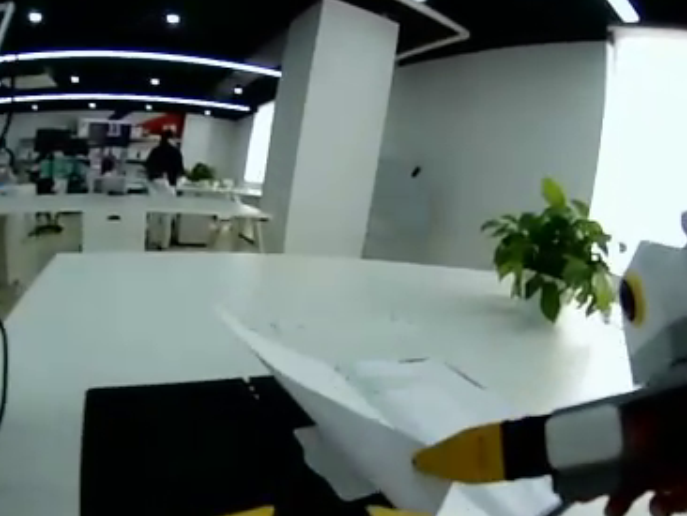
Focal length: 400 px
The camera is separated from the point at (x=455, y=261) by 130.7 inches.
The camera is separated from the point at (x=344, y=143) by 121.1 inches.
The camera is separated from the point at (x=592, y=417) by 4.7 inches.
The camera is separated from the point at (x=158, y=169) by 162.2 inches.
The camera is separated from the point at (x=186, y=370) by 16.9 inches.
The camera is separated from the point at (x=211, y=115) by 252.7 inches.
